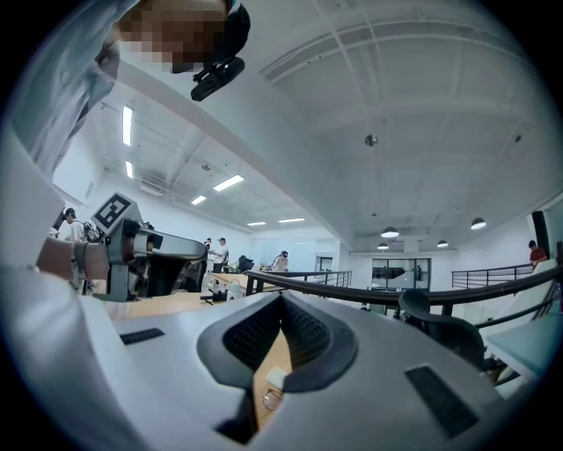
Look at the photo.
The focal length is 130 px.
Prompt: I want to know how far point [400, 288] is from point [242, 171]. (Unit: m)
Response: 8.55 m

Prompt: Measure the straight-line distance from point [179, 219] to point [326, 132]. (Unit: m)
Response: 5.91 m

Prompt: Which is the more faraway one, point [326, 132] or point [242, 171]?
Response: point [242, 171]

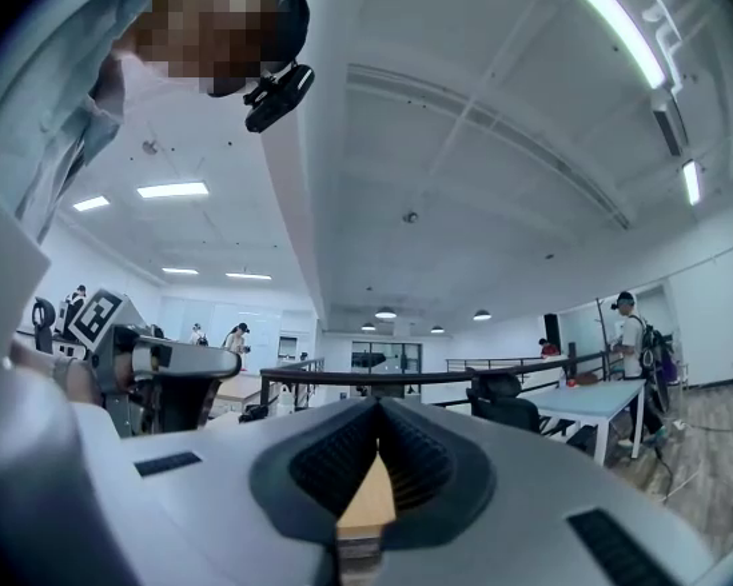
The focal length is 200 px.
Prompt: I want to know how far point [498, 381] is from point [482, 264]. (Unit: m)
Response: 4.53 m

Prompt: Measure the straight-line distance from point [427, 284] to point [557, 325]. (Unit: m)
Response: 4.06 m

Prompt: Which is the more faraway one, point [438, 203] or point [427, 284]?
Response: point [427, 284]

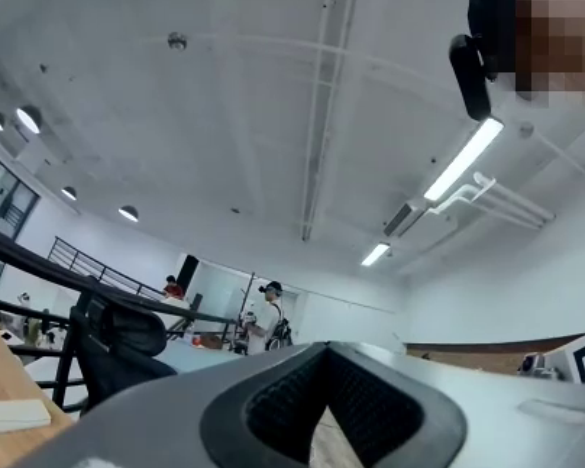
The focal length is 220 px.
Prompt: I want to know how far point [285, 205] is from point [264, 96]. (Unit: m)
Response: 2.34 m

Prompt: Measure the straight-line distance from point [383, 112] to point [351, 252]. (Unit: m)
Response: 3.72 m

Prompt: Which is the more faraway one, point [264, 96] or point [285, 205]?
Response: point [285, 205]

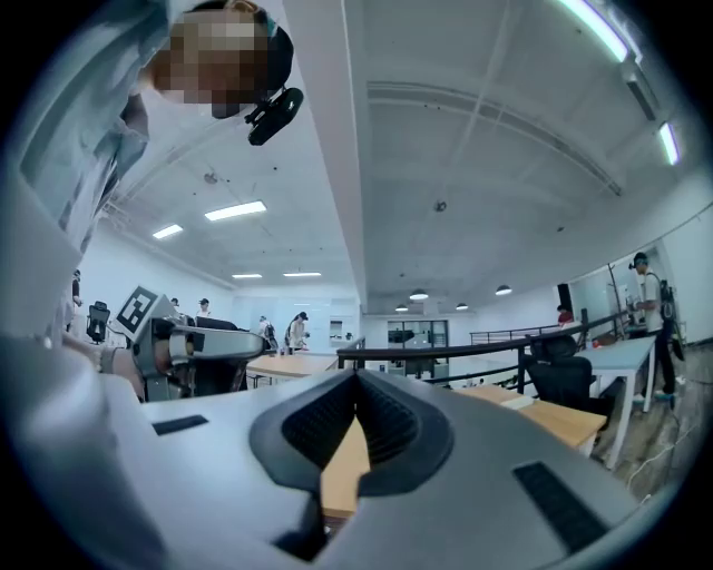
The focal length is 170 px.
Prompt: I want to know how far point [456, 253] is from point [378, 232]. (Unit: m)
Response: 2.49 m

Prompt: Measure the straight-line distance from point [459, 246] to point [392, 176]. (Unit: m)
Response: 2.88 m

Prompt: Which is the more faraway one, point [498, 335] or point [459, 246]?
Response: point [498, 335]

